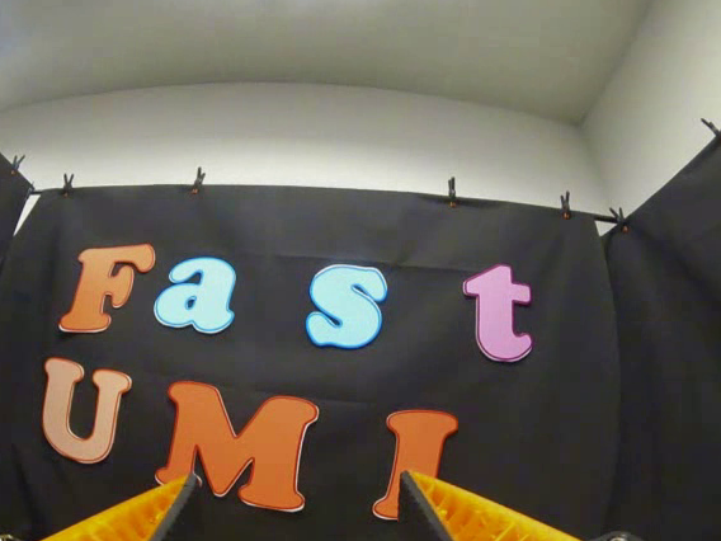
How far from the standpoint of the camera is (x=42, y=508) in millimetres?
585

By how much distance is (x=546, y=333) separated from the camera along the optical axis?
90.0cm

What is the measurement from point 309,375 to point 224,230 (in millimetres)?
475

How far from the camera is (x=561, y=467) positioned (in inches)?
29.22

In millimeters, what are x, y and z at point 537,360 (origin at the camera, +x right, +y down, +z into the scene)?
(418, 224, 861)

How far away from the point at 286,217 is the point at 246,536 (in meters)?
0.854

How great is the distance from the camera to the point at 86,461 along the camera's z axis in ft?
2.176

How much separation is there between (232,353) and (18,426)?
0.631m

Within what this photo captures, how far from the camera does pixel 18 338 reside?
30.42 inches

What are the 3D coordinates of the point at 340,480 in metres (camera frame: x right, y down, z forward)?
(-0.026, 0.474, 0.711)

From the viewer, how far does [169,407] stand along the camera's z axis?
74.7cm

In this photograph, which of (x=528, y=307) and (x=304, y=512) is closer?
(x=304, y=512)

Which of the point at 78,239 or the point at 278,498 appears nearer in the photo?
the point at 278,498

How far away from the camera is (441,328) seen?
2.825 ft

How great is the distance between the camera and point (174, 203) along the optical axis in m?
1.041

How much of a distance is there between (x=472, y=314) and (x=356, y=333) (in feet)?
0.883

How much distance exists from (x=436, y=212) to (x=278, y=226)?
40.8cm

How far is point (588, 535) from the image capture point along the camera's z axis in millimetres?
654

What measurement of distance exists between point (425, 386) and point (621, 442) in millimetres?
559

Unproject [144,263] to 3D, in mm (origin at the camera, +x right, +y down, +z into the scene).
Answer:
(-541, -28, 919)
